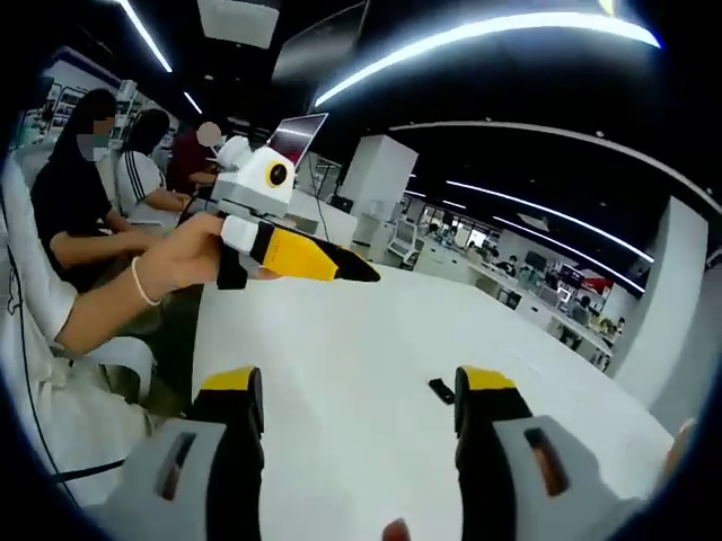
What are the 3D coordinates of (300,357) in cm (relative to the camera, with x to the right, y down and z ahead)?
(-6.4, 9.8, 23.6)

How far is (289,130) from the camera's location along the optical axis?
77.9 cm

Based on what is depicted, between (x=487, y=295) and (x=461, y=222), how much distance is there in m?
4.664

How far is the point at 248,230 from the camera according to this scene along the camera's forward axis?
0.163 m

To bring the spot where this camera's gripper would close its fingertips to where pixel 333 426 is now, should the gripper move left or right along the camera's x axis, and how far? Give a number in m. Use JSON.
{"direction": "left", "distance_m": 0.034}

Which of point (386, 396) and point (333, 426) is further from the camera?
point (386, 396)

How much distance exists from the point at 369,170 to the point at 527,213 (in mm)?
3657

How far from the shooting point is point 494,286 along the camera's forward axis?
8.580 ft

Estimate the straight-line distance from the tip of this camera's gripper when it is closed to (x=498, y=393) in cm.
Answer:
6.9

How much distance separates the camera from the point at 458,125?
282.5 centimetres

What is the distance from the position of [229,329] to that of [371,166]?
15.342 ft

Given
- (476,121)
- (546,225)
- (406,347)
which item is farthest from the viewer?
(546,225)

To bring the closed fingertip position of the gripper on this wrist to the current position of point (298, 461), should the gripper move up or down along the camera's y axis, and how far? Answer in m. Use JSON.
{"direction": "down", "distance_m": 0.082}

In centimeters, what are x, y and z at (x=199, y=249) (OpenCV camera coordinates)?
(-15.5, -1.7, 18.8)

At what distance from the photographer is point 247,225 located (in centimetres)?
16.3

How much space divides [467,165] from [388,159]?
168.7 centimetres

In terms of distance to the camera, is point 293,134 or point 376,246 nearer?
point 293,134

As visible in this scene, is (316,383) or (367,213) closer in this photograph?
(316,383)

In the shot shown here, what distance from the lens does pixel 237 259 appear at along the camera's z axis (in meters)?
0.204

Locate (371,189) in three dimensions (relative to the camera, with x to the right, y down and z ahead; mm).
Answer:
(225, -1546, 4565)

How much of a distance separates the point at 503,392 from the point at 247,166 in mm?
250

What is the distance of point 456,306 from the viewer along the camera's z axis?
2.201 ft

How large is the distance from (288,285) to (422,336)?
25.3 cm

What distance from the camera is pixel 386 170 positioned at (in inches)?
179.26

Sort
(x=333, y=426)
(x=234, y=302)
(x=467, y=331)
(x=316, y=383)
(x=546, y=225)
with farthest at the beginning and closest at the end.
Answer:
(x=546, y=225) > (x=467, y=331) > (x=234, y=302) > (x=316, y=383) > (x=333, y=426)

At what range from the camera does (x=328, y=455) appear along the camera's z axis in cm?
13.4

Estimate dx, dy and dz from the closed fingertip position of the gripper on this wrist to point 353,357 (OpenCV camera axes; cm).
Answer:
(-2.0, 5.5, 14.5)
